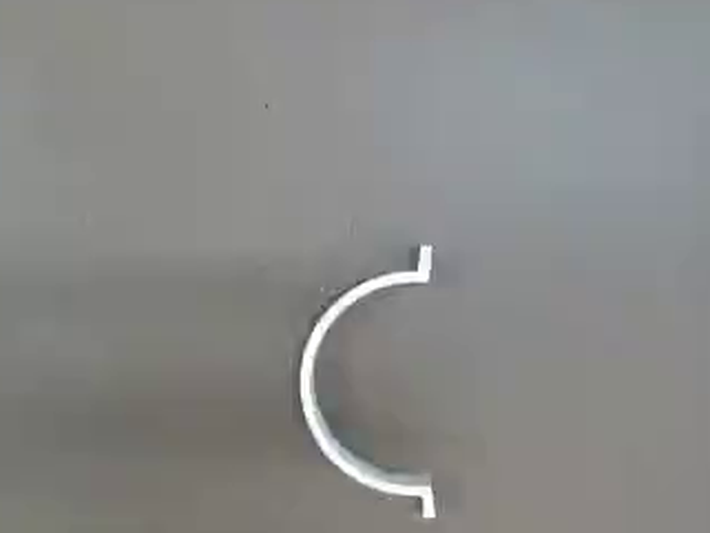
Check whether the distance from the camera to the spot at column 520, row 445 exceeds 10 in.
Yes
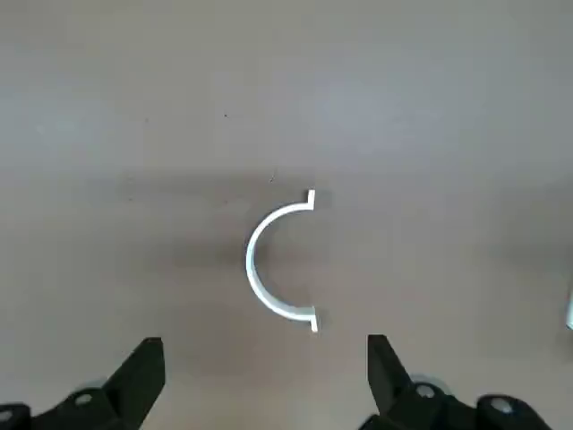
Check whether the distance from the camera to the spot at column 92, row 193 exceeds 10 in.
Yes
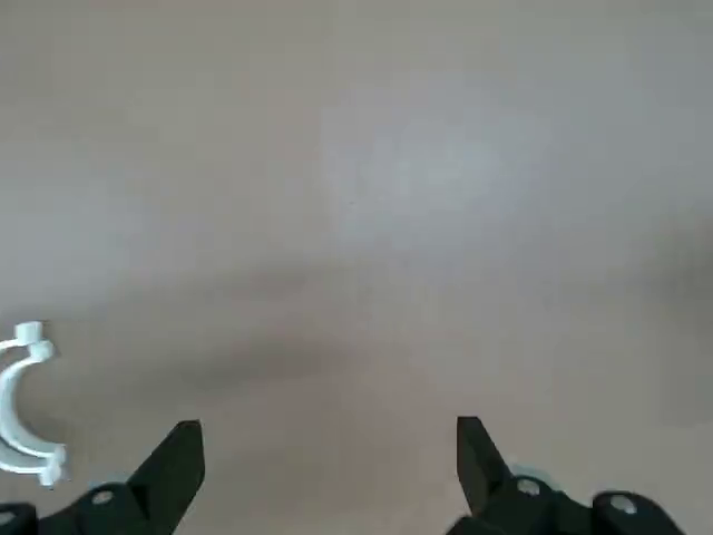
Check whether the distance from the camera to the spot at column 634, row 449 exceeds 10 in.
Yes
